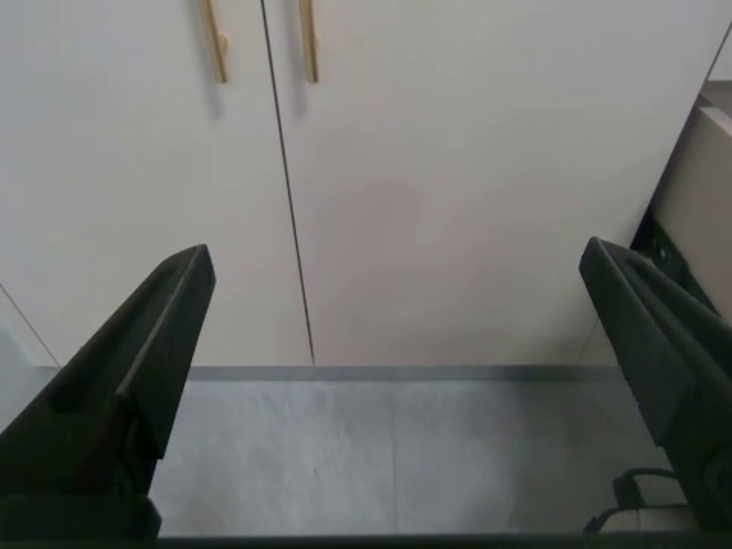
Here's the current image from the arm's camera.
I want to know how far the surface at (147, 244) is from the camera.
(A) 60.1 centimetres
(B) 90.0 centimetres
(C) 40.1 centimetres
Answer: A
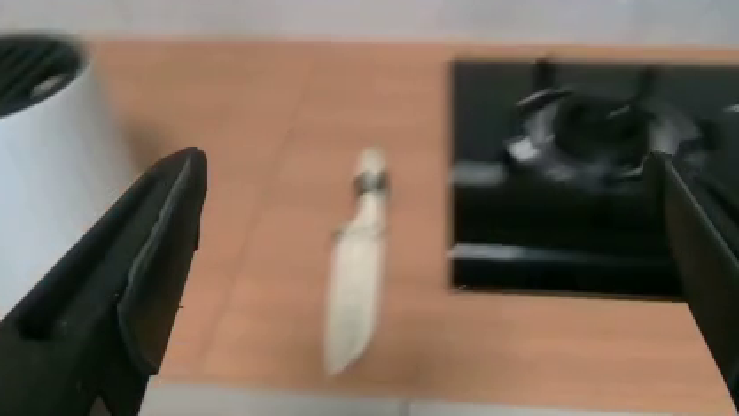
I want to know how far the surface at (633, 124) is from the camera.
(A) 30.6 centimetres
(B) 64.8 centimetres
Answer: B
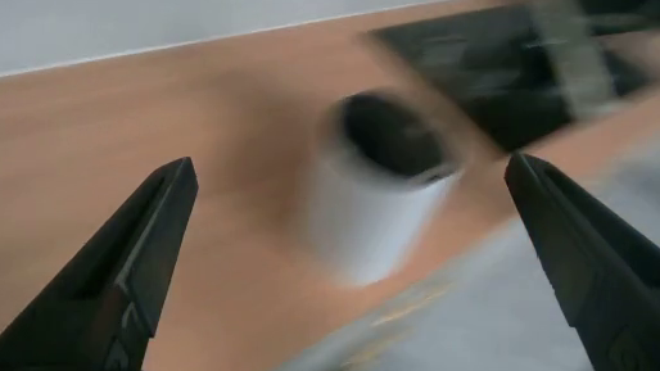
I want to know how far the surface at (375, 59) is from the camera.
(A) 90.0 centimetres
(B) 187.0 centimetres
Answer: A
